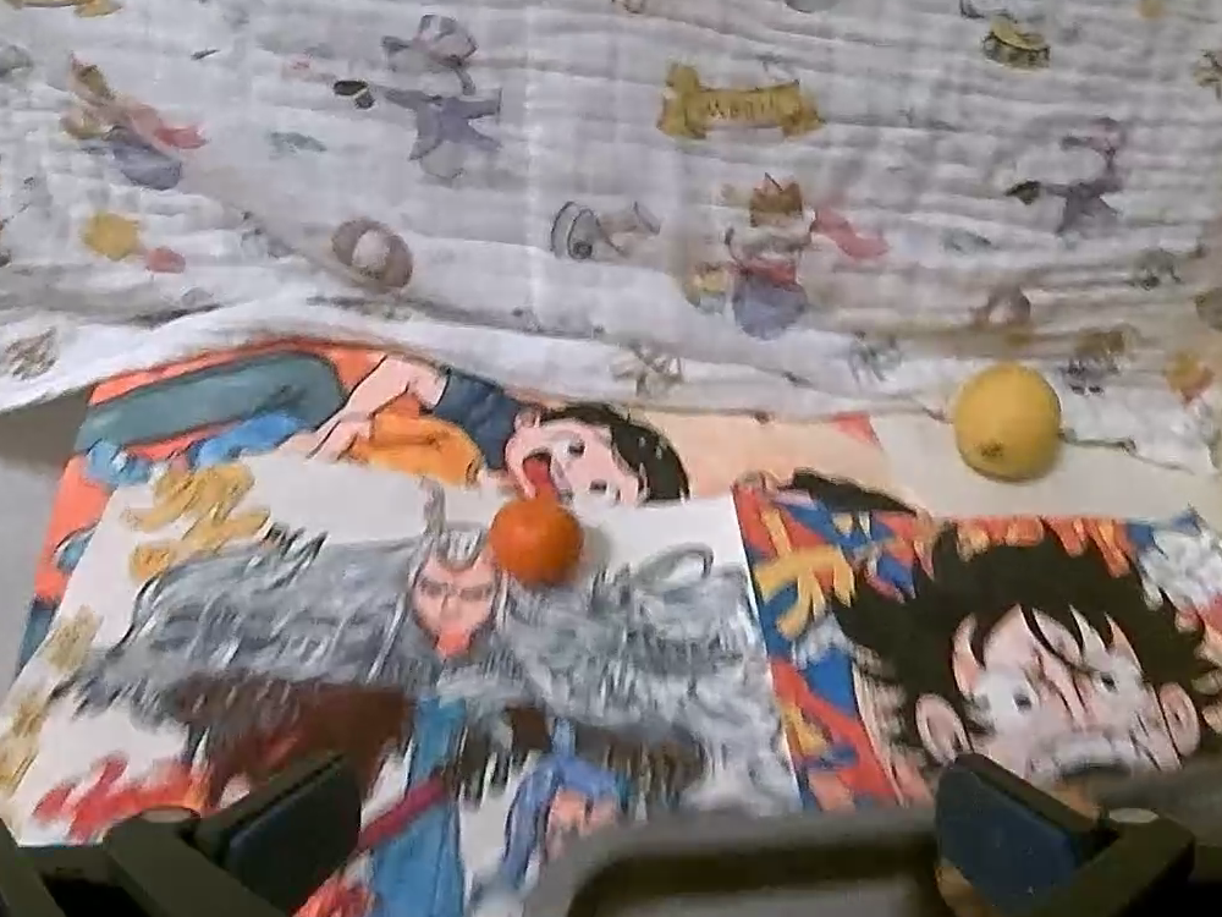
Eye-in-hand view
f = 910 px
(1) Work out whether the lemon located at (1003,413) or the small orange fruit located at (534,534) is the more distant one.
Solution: The lemon
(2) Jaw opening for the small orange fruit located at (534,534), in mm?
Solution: 33 mm
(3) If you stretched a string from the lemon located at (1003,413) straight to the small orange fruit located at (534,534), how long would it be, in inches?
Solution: 9.5 in
